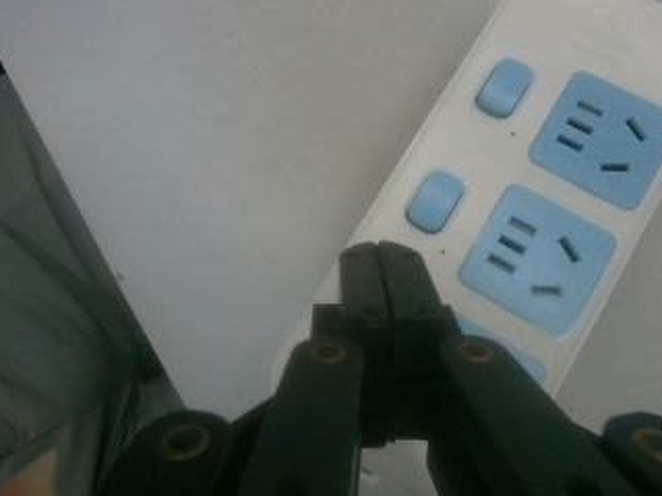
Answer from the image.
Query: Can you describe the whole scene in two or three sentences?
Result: A dark robotic gripper with closed jaws reaches over a pale, flat surface. Beneath and beside it lies a white power strip with light blue switches and socket panels, set at a diagonal. Past the surface's left edge there is wrinkled grey-green fabric.
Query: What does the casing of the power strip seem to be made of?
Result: White plastic
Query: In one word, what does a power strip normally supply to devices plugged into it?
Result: Electricity
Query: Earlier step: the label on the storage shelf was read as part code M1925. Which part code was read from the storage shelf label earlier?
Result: The part code read from the shelf label was M1925.
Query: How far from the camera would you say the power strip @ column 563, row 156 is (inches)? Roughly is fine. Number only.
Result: 5
